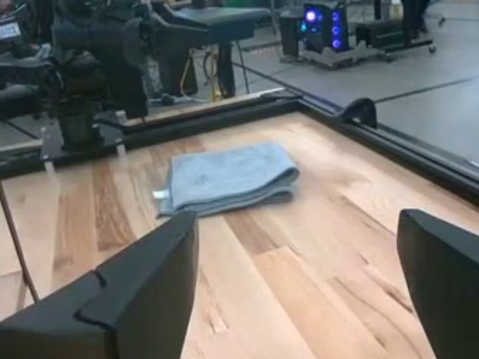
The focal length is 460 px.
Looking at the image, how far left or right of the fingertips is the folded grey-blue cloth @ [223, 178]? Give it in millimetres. Close to 48 millimetres left.
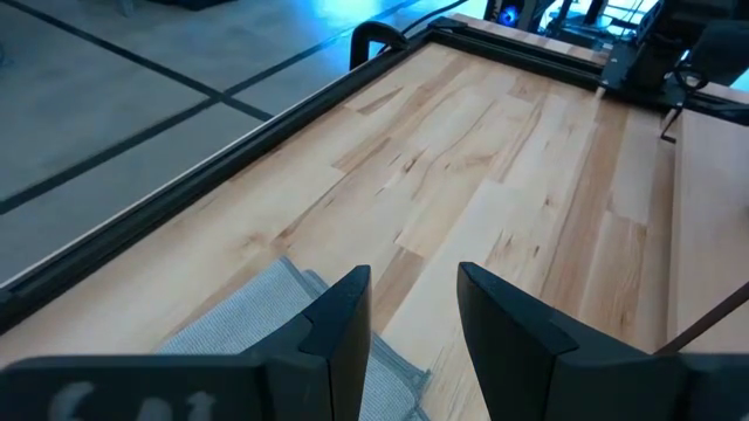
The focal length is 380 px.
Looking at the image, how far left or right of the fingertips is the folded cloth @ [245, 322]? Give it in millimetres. Close to 105 millimetres left.
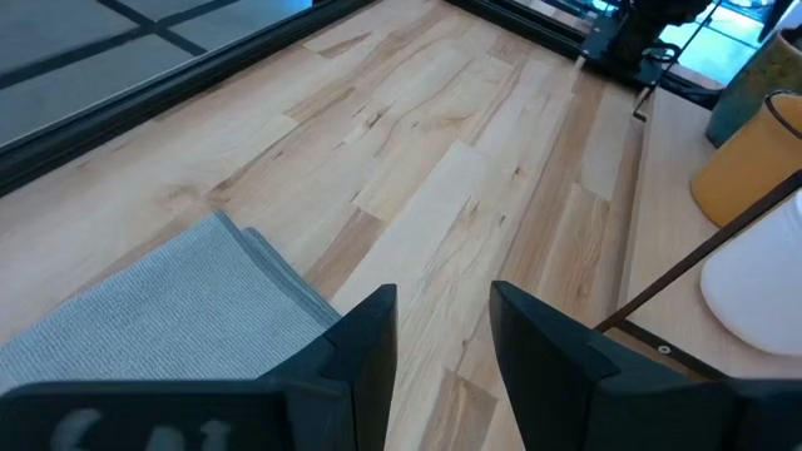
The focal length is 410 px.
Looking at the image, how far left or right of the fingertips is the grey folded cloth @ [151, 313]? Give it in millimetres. Close to 156 millimetres left.
